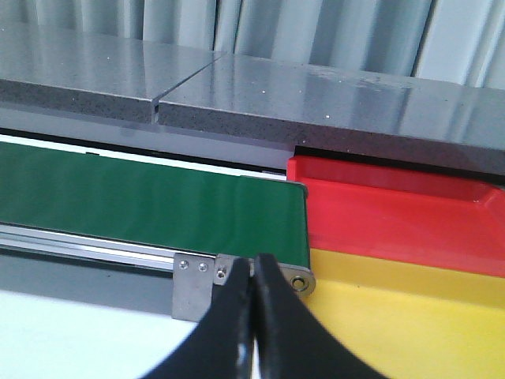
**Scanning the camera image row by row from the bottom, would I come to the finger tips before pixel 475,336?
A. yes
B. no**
B.

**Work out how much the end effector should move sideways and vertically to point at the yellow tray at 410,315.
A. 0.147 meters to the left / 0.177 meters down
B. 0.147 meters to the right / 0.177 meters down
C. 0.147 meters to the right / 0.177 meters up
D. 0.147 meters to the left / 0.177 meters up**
B.

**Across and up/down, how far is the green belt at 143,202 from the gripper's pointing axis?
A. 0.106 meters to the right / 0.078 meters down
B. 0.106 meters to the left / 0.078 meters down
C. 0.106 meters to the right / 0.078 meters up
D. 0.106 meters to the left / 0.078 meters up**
B.

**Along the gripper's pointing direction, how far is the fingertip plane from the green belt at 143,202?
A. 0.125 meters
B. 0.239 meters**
B.

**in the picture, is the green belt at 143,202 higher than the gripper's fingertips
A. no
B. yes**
B.

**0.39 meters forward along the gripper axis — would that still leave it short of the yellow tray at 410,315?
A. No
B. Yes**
A.

